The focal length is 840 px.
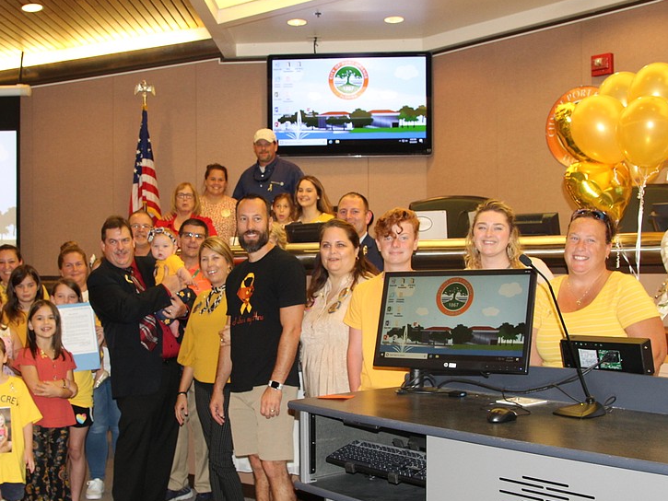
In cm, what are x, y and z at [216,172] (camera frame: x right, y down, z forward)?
(-91, -60, 645)

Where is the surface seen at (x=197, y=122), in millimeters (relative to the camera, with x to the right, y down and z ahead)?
(-1434, -1340, 8755)

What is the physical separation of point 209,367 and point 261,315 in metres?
0.66

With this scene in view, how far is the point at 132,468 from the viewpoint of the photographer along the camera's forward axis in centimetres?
421

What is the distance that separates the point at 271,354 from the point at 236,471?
77cm

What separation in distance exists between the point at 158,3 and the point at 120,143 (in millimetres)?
2027

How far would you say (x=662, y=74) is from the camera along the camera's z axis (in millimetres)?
4523

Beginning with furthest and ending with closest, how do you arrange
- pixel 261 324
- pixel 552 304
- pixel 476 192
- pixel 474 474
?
1. pixel 476 192
2. pixel 261 324
3. pixel 552 304
4. pixel 474 474

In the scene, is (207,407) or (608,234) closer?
(608,234)

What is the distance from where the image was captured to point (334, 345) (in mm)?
3753

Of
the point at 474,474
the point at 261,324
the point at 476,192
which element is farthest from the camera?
the point at 476,192

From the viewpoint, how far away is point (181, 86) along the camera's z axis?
880cm

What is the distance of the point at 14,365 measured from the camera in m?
4.21

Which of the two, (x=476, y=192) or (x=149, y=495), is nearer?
(x=149, y=495)

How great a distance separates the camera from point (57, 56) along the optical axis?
350 inches

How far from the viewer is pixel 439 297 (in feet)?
8.66

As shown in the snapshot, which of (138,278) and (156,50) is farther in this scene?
(156,50)

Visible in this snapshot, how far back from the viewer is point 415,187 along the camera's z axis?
330 inches

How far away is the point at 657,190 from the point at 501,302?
279 centimetres

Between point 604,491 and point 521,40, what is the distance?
6395 mm

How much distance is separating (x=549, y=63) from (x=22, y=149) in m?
5.68

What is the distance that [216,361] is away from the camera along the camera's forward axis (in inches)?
163

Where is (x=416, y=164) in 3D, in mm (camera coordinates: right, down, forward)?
(812, -848, 8382)
